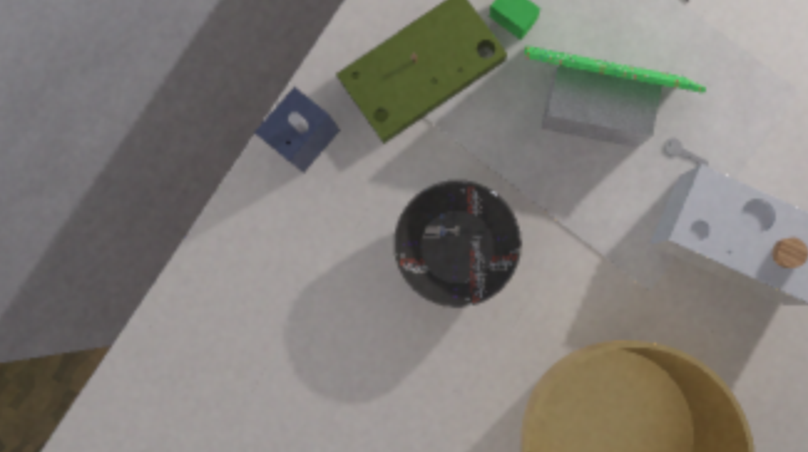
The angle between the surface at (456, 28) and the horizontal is 0 deg.
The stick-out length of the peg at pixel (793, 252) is 0.6 inches.
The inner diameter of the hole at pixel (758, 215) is 1.3 inches.
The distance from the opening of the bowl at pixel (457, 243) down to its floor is 2.4 inches.
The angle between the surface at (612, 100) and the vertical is 90 deg.
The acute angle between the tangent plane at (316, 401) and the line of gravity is 90 deg.
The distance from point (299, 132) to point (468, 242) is 8.0 inches.
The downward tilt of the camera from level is 84 deg.
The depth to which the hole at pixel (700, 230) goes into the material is 0.3 inches.
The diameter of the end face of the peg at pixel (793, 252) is 1.1 inches.
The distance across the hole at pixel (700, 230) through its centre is 0.8 inches.
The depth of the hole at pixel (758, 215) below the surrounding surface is 0.4 inches.
